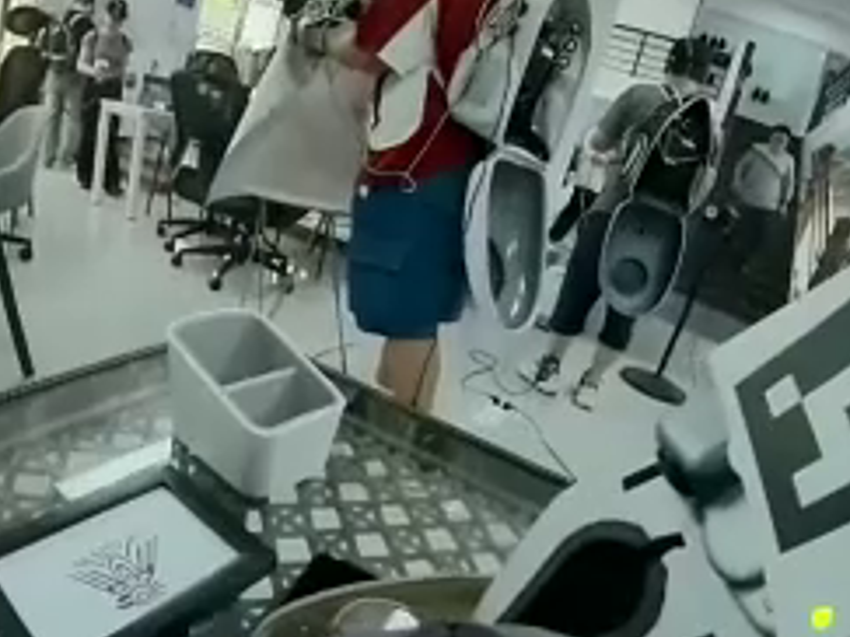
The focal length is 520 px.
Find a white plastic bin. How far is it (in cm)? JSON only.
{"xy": [239, 418], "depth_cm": 33.1}
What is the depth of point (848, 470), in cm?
9.7
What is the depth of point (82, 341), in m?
1.774
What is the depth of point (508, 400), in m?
2.316
